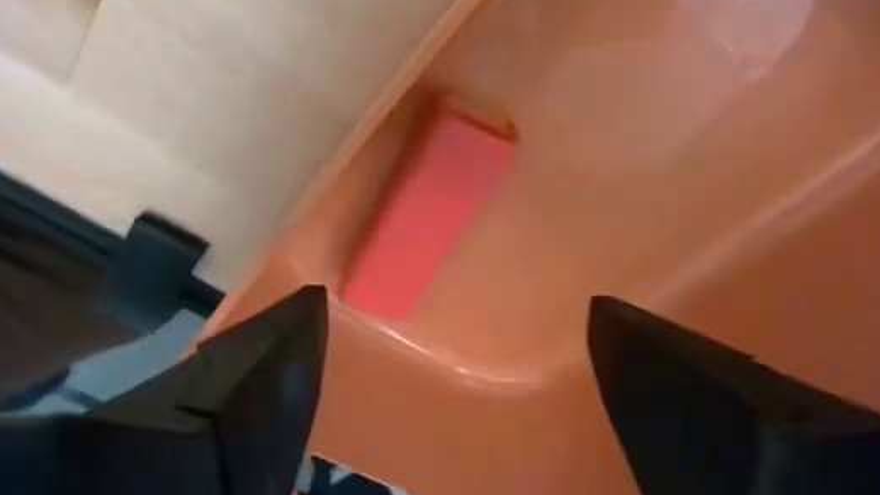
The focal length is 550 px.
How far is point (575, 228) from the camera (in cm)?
17.2
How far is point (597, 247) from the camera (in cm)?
17.6
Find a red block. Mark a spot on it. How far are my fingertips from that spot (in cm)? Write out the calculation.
Where the fingertips would meet: pixel (462, 305), depth ≈ 10.9 cm
Red block: pixel (423, 221), depth ≈ 15.9 cm
Forward = object depth - fingertip depth = 15.9 - 10.9 = 5.0 cm
Right of the fingertips ≈ -0.6 cm
Down from the fingertips ≈ -1.6 cm
Total distance = √(forward² + right² + down²) = √(5.0² + (-0.6)² + (-1.6)²) = 5.3 cm
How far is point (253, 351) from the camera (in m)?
0.074
